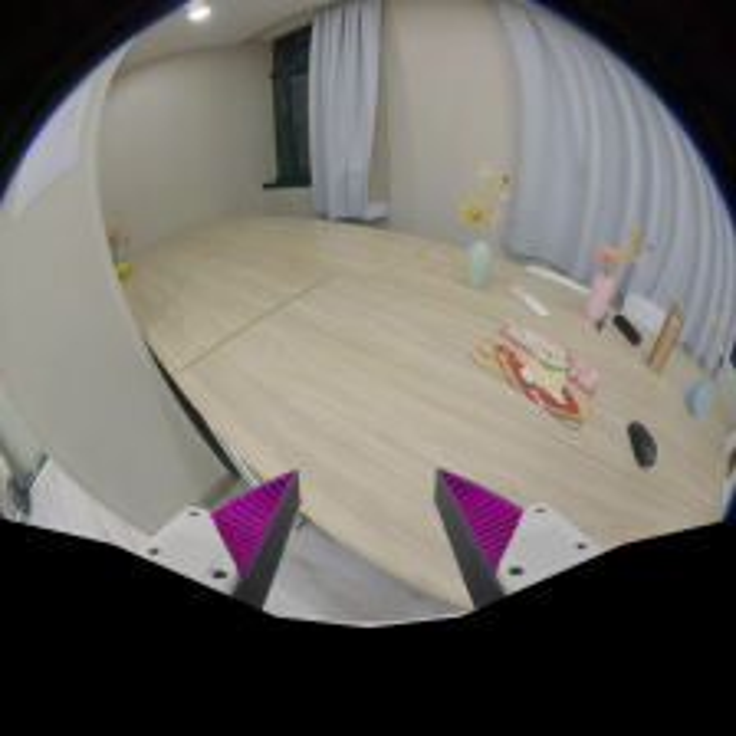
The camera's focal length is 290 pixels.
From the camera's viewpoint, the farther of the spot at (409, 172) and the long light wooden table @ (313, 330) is the spot at (409, 172).
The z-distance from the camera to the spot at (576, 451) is 35.6 centimetres.
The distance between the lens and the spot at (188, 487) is 91.4 centimetres.
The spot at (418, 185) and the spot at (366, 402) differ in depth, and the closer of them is the spot at (366, 402).
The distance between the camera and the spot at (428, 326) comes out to 59.7 centimetres.
